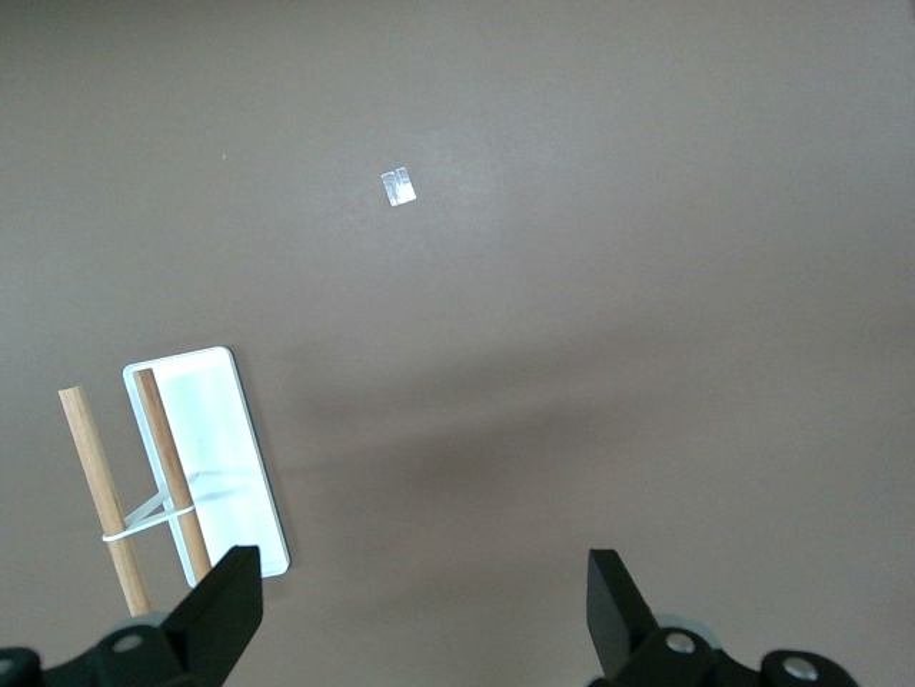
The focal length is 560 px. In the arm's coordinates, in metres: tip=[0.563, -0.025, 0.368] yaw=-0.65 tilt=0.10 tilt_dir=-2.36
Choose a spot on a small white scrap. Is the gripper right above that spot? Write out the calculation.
Small white scrap: pixel (398, 186)
Going straight down, the gripper lands at: (456, 342)
Error right in the picture ≈ -0.050 m
Error up in the picture ≈ 0.144 m
Picture right, in the arm's axes = (cos(yaw), sin(yaw)) = (cos(-0.65), sin(-0.65)) = (0.796, -0.605)
Picture up, in the arm's axes = (-sin(yaw), cos(yaw)) = (0.605, 0.796)
Move = error right * picture right + error up * picture up = -0.050 * (0.796, -0.605) + 0.144 * (0.605, 0.796) = (0.047, 0.145) m
Goal = tip + move = (0.563, -0.025) + (0.047, 0.145) = (0.610, 0.120) m
Length of the move = sqrt(0.047^2 + 0.145^2) = 0.152 m
Lined up (within 0.02 m)? 0.152 >= 0.02, so no
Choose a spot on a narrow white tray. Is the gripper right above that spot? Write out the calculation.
Narrow white tray: pixel (202, 392)
Going straight down, the gripper lands at: (456, 342)
Error right in the picture ≈ -0.247 m
Error up in the picture ≈ -0.044 m
Picture right, in the arm's axes = (cos(yaw), sin(yaw)) = (cos(-0.65), sin(-0.65)) = (0.796, -0.605)
Picture up, in the arm's axes = (-sin(yaw), cos(yaw)) = (0.605, 0.796)
Move = error right * picture right + error up * picture up = -0.247 * (0.796, -0.605) + (-0.044) * (0.605, 0.796) = (-0.223, 0.114) m
Goal = tip + move = (0.563, -0.025) + (-0.223, 0.114) = (0.340, 0.089) m
Length of the move = sqrt((-0.223)^2 + 0.114^2) = 0.250 m
Lined up (within 0.02 m)? 0.250 >= 0.02, so no
